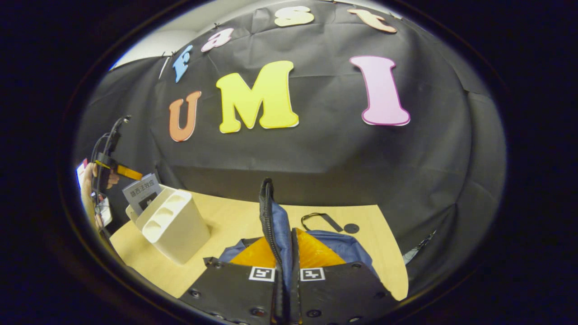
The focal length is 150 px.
Q1. How far is the spot at pixel (x=229, y=208) from me, looking through this camera?
(A) 948 millimetres
(B) 573 millimetres
A1. (B) 573 millimetres

Q2. How far back from the lens is the round tag seen at (x=351, y=229)?
(A) 1545 millimetres
(B) 416 millimetres
(C) 802 millimetres
(D) 216 millimetres
A2. (B) 416 millimetres

Q3. Depth reading at the wooden table seen at (x=226, y=216)?
(A) 319 millimetres
(B) 513 millimetres
A3. (B) 513 millimetres

